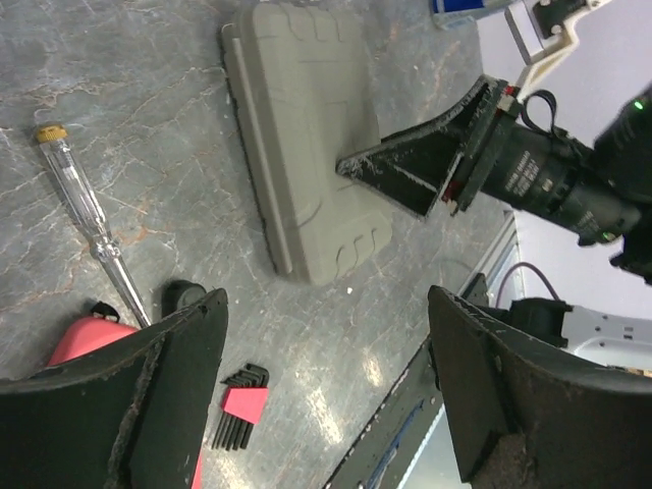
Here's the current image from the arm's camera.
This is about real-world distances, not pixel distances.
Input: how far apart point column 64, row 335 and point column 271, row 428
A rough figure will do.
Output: ~18 centimeters
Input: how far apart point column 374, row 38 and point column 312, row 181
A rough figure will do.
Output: ~22 centimeters
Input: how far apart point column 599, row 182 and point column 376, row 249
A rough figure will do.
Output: ~17 centimeters
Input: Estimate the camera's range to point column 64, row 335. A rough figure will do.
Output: ~21 centimeters
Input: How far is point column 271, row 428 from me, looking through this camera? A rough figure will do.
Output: ~33 centimeters
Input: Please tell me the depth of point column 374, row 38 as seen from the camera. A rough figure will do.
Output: ~42 centimeters
